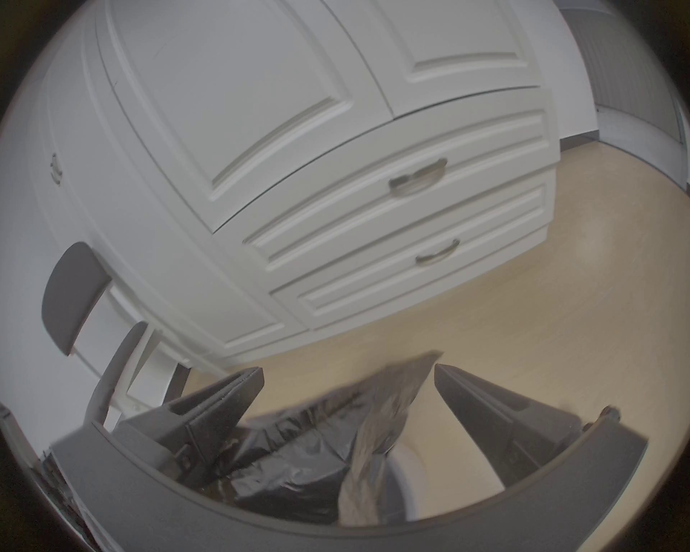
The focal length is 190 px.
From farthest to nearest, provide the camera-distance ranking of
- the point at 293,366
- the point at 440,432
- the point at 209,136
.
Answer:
the point at 293,366 → the point at 440,432 → the point at 209,136

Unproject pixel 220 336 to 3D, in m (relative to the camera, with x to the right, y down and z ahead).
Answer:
(-0.429, 0.205, 0.552)

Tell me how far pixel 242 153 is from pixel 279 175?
7.6 centimetres

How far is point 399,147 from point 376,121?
5.5cm

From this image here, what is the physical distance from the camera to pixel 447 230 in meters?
0.366

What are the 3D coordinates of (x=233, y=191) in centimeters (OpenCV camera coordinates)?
(-19.9, -15.2, 28.6)

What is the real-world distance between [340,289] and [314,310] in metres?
0.102

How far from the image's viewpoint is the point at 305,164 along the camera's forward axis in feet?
0.890

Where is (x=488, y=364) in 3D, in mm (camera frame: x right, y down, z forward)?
(307, 188, 314)

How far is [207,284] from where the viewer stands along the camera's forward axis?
0.411 metres

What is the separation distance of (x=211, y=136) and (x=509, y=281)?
29.19 inches

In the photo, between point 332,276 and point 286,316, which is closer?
point 332,276

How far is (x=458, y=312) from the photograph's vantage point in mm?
439

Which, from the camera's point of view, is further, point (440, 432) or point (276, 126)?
point (440, 432)

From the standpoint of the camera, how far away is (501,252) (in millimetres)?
419

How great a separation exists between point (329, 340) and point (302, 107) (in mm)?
590

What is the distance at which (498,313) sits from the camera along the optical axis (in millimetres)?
373

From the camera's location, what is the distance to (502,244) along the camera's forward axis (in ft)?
1.288

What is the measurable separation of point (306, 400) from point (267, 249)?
0.419m

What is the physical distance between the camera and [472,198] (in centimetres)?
31.4

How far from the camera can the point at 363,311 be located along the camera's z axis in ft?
1.689

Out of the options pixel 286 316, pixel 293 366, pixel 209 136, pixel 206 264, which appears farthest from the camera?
pixel 293 366
